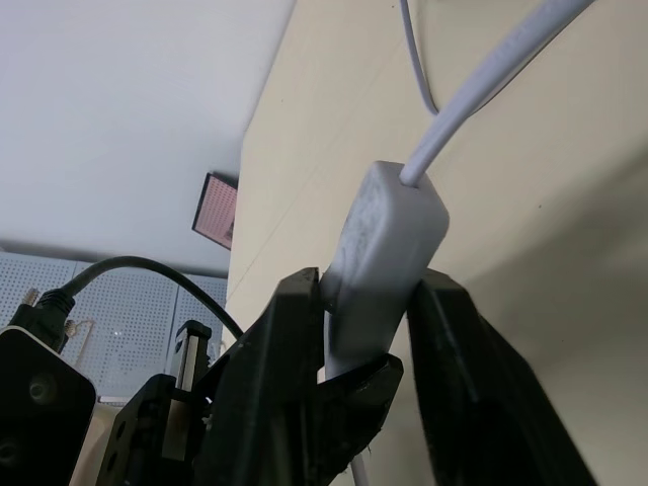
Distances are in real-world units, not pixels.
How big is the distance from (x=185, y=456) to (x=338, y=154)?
0.801ft

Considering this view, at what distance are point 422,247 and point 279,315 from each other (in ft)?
0.10

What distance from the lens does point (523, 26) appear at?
6.1 cm

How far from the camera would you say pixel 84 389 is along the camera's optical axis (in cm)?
12.6

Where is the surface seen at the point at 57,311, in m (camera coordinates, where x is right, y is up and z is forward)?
(-0.094, -0.025, 0.142)

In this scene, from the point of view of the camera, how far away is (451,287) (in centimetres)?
7.8

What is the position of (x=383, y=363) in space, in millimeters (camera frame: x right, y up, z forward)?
(15, -28, 94)

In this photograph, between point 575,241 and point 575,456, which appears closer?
point 575,456

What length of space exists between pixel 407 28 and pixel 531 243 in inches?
6.63

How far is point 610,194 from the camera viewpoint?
10.7 cm

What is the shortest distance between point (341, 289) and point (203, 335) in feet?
0.32

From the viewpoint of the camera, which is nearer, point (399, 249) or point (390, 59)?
point (399, 249)

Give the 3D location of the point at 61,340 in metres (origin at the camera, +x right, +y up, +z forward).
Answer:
(-0.092, -0.035, 0.141)

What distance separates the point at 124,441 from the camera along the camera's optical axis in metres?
0.12

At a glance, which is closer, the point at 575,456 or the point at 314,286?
the point at 575,456

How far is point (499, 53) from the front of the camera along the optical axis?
0.208 feet

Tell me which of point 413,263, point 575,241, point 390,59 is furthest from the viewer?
point 390,59

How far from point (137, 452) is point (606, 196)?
0.15 metres

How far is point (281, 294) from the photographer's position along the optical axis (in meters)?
0.08

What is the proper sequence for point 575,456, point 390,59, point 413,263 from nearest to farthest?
point 575,456
point 413,263
point 390,59

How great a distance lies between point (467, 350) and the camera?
2.55 inches

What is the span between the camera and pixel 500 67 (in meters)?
0.06

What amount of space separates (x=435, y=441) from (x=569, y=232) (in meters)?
0.08
